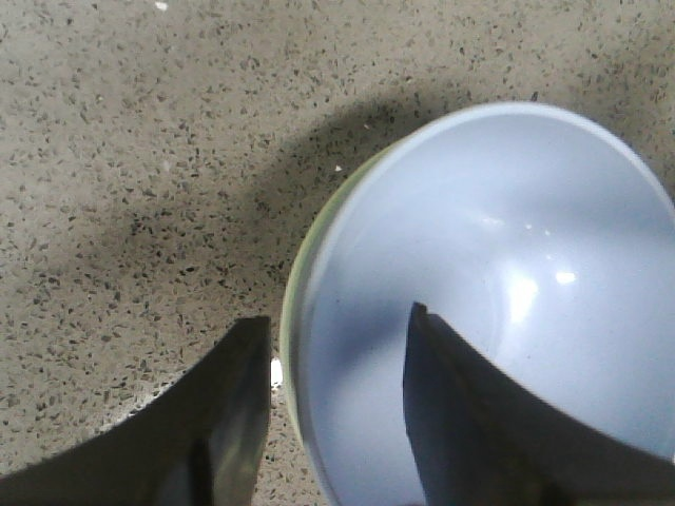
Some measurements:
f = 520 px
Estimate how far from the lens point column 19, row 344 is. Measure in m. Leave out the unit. 0.18
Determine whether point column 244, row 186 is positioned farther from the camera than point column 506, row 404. Yes
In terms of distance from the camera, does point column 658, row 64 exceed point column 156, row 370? Yes
